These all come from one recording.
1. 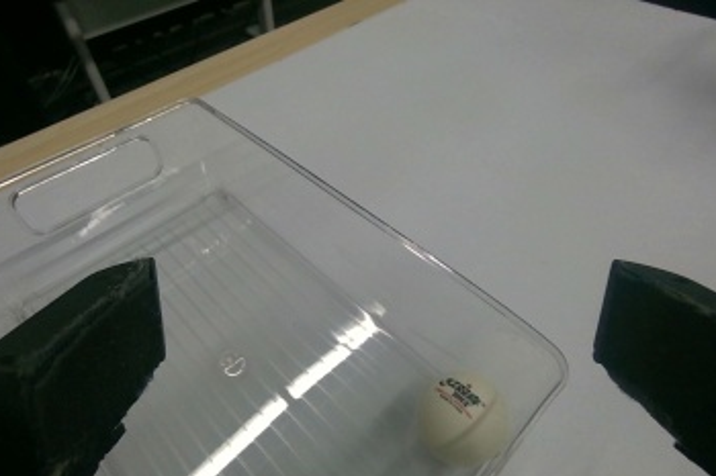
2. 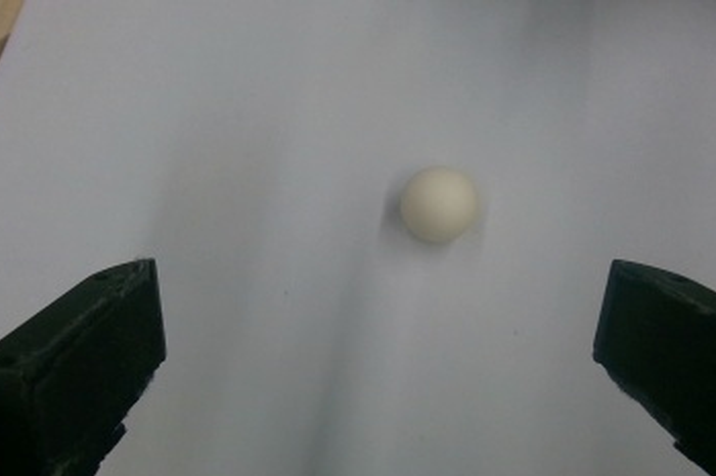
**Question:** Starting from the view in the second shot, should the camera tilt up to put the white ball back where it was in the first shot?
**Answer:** yes

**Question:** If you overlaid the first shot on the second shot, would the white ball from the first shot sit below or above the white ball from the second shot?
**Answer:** below

